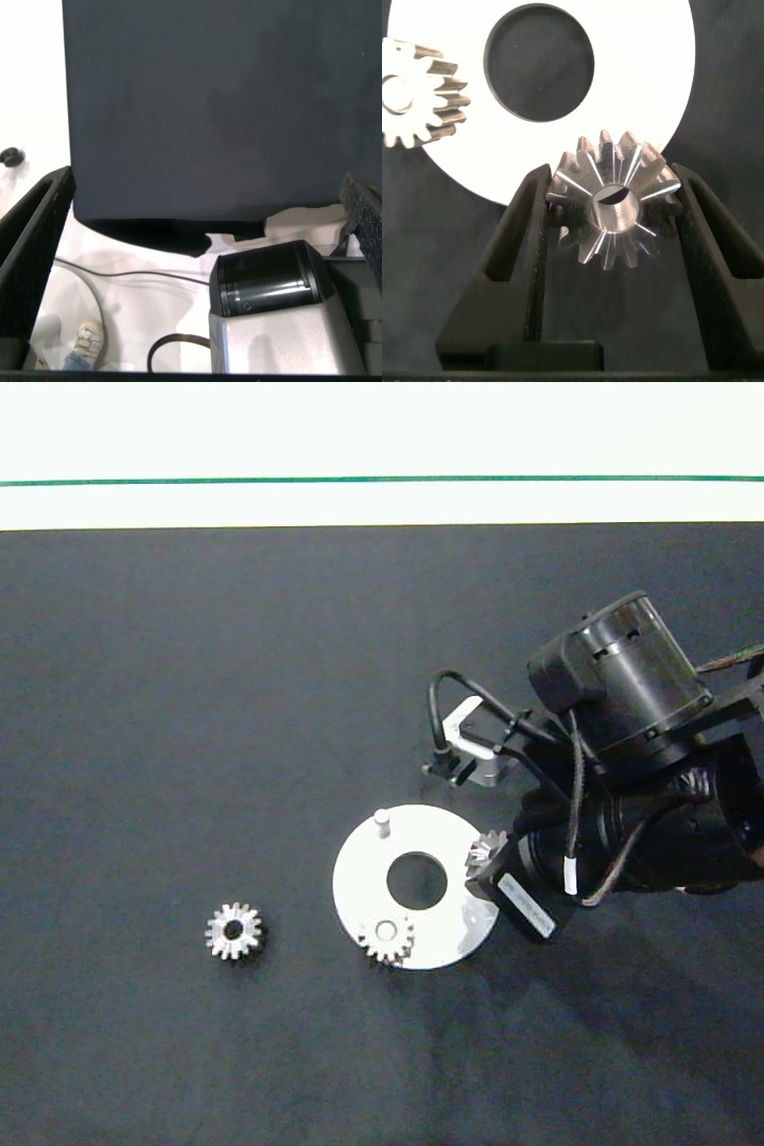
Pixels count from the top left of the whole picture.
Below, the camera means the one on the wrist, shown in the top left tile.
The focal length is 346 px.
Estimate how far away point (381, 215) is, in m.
0.098
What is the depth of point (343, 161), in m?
0.340
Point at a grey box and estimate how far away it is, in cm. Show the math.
Location: (275, 317)
Edges: (210, 306), (344, 307)
Size in the image = √((344 - 210)² + (307 - 306)²) = 134 px
True size ≈ 9.1 cm
Distance = focal length · true size / size in the image = 346 · 9.1 / 134 = 23.5 cm
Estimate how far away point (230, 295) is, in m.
0.242
